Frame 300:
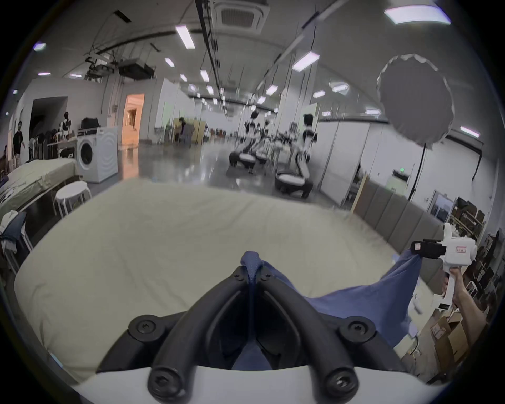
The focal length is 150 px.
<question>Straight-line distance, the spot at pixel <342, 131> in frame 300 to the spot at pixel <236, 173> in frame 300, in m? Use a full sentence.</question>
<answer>The segment joining the spot at pixel <342, 131> in frame 300 and the spot at pixel <236, 173> in frame 300 has a length of 2.72 meters.</answer>
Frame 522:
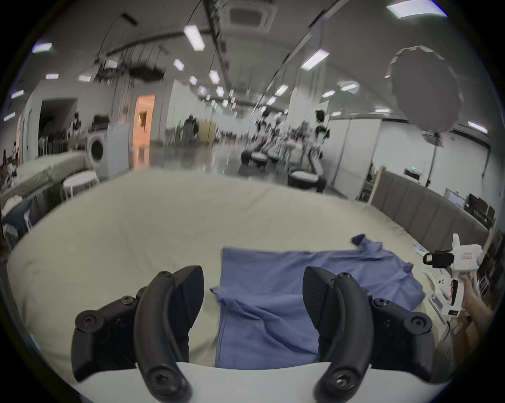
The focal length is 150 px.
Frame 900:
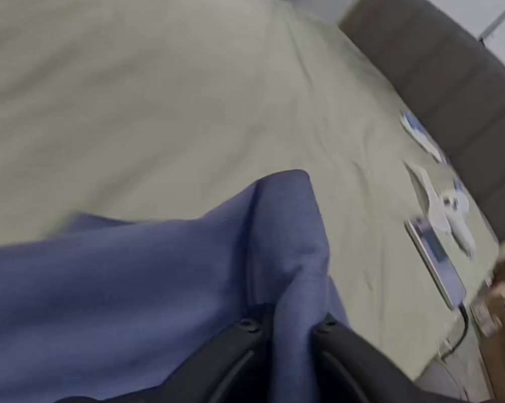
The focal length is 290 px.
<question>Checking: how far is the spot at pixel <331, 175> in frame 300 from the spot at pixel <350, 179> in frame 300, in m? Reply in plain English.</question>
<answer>Straight-line distance, the spot at pixel <331, 175> in frame 300 to the spot at pixel <350, 179> in frame 300: 0.61 meters.</answer>
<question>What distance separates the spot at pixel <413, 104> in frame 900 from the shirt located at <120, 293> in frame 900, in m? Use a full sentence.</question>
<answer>In the real scene, the spot at pixel <413, 104> in frame 900 and the shirt located at <120, 293> in frame 900 are separated by 1.00 meters, point to point.</answer>
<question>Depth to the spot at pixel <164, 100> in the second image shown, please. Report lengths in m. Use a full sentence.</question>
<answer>Looking through the camera, the spot at pixel <164, 100> in the second image shown is about 4.95 meters away.</answer>
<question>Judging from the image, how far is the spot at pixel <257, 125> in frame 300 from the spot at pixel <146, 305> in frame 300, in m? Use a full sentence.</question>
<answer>The estimated distance from the spot at pixel <146, 305> in frame 300 to the spot at pixel <257, 125> in frame 300 is 4.14 meters.</answer>
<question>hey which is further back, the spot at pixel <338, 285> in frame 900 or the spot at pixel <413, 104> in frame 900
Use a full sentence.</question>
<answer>Of the spot at pixel <338, 285> in frame 900 and the spot at pixel <413, 104> in frame 900, the camera is farther from the spot at pixel <413, 104> in frame 900.</answer>
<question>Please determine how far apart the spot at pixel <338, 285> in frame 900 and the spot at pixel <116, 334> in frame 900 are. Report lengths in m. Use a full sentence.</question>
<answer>The estimated distance from the spot at pixel <116, 334> in frame 900 to the spot at pixel <338, 285> in frame 900 is 0.19 meters.</answer>
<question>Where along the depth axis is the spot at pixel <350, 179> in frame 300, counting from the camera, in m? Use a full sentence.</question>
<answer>The spot at pixel <350, 179> in frame 300 sits 2.56 meters from the camera.</answer>
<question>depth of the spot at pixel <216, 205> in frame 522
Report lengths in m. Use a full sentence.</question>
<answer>The depth of the spot at pixel <216, 205> in frame 522 is 0.57 meters.</answer>
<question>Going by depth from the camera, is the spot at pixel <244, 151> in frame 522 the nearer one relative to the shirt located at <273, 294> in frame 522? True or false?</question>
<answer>False.</answer>
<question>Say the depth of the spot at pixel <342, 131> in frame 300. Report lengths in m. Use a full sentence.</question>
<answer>In camera coordinates, the spot at pixel <342, 131> in frame 300 has a depth of 2.78 meters.</answer>
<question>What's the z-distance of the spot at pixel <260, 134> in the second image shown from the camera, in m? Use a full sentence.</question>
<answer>The distance from the camera to the spot at pixel <260, 134> in the second image shown is 3.63 meters.</answer>
